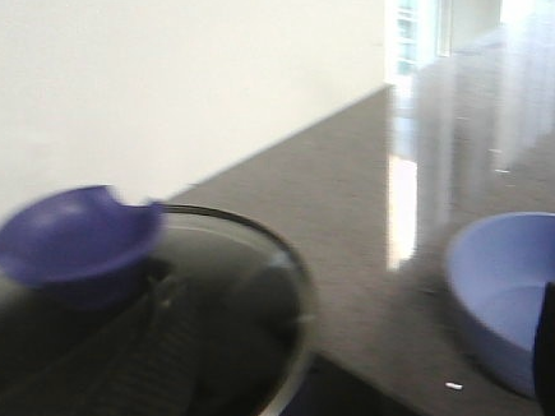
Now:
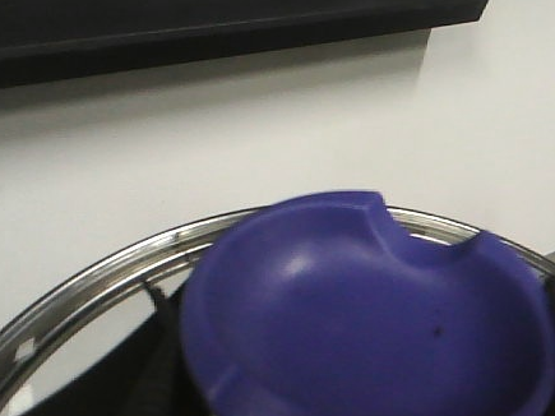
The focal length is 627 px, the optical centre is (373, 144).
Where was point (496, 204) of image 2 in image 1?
[221, 91]
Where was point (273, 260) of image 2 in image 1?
moved
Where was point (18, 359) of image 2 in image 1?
out of view
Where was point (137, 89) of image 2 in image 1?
out of view
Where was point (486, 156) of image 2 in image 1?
[201, 35]
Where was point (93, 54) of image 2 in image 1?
out of view
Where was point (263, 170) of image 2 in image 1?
out of view
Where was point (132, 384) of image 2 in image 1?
on the gripper
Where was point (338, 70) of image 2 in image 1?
out of view
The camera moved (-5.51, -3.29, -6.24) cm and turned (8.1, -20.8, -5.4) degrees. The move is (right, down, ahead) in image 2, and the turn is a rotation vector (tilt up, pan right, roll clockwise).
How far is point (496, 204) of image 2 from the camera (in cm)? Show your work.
In image 1: (221, 91)
Lens distortion: small
With the camera's turn undone = (221, 91) rotated by (-8.1, 20.8, 5.4) degrees = (453, 178)
Disparity in x = 453 - 496 = -43 px
Pixels from centre = 453 - 373 = 80 px
Depth = (focal length * move right - pixels from centre * move ahead) / disparity = (627 * (-5.51) - 80 * (-6.24)) / (-43) = (-3454.77 - (-499.2)) / (-43) = -2955.57 / (-43) = 68.7 cm
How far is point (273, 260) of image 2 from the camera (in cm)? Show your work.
In image 1: it moved, so can't triangulate
Estimated depth ≈ 10.3 cm
